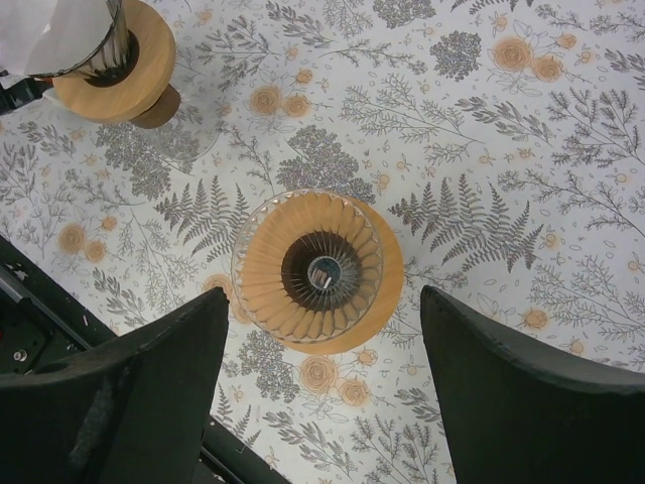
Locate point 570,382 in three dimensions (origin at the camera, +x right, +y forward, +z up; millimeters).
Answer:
(38, 60, -21)

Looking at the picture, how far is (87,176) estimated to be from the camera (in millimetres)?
513

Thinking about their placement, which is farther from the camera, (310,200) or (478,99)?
(478,99)

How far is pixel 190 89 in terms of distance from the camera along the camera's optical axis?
1.661ft

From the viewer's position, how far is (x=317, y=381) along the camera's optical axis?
419 mm

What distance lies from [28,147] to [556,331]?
0.692 meters

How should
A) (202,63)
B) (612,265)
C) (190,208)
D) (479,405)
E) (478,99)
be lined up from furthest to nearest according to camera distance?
(202,63) > (190,208) > (478,99) > (612,265) > (479,405)

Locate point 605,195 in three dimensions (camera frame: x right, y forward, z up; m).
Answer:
(0.284, 0.398, 0.052)

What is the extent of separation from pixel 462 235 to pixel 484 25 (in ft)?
0.813

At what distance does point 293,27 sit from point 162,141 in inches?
8.65

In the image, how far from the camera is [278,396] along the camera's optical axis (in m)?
0.424

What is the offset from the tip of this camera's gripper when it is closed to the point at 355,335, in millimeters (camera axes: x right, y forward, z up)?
(22, 131, -44)

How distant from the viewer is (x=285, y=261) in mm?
298

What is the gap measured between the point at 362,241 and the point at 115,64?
0.844 feet

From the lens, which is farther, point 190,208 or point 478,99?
point 190,208

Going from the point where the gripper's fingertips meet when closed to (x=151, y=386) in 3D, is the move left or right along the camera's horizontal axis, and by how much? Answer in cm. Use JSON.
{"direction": "left", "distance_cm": 3.6}

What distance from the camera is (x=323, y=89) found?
47.3 cm

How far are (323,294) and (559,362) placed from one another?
22.4 cm

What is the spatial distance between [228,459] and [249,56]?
0.478 meters

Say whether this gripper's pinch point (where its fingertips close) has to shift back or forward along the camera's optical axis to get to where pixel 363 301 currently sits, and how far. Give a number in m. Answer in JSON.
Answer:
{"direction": "forward", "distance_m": 0.133}

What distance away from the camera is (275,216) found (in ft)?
0.997

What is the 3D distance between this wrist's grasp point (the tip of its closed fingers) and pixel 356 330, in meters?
0.140

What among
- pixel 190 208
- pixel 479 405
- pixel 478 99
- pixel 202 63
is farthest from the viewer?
pixel 202 63

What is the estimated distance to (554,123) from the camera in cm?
41.9

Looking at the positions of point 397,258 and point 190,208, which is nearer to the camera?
point 397,258

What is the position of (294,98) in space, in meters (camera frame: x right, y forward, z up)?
(-0.038, 0.477, 0.179)

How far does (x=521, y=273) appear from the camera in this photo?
0.400 metres
